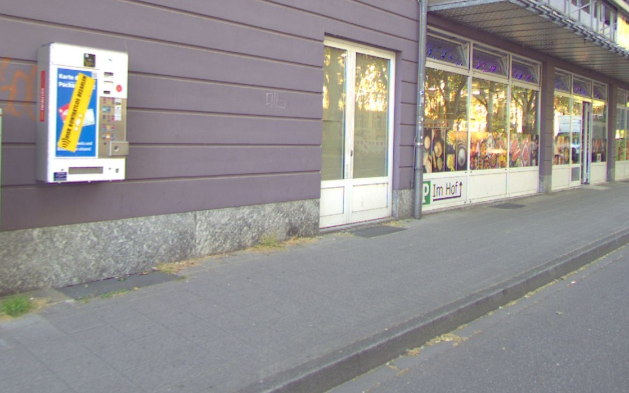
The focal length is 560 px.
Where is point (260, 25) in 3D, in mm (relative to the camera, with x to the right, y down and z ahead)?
(-580, -1802, 5976)

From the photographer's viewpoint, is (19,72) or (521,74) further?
(521,74)

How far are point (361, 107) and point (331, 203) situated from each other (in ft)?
4.68

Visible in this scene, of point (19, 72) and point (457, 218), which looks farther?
point (457, 218)

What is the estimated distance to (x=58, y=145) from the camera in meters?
3.96

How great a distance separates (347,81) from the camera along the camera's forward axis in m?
7.60

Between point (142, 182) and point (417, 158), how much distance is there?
512cm

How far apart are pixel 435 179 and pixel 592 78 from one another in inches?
400

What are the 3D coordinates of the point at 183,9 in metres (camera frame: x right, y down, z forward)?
(-1.26, -1.73, 5.14)

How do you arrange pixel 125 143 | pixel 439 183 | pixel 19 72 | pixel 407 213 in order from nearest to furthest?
1. pixel 19 72
2. pixel 125 143
3. pixel 407 213
4. pixel 439 183

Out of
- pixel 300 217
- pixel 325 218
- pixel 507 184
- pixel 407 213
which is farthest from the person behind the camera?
pixel 507 184

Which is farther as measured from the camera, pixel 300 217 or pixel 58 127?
pixel 300 217

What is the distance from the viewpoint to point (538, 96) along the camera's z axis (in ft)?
45.9

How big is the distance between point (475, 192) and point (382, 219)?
11.4 ft

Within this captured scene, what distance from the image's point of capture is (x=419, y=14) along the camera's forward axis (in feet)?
28.6

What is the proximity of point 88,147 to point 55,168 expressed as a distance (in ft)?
1.04

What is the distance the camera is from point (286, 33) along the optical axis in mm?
6308

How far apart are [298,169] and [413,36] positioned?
10.7 feet

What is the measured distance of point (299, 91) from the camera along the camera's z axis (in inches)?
260

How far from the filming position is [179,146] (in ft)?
17.1

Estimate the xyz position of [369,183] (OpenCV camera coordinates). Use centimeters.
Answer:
(76, -20, 822)

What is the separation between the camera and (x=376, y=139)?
8.34 m

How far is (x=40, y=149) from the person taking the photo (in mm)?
4105
